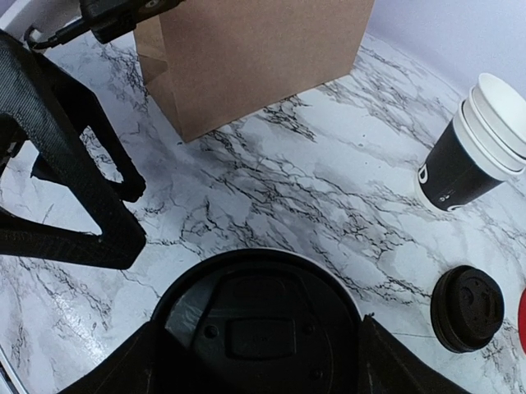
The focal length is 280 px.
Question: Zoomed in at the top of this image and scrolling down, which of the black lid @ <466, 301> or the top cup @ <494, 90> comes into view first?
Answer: the top cup

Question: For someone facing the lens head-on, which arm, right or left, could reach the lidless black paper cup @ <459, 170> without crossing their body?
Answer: left

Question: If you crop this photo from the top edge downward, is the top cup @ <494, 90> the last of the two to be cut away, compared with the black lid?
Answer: no

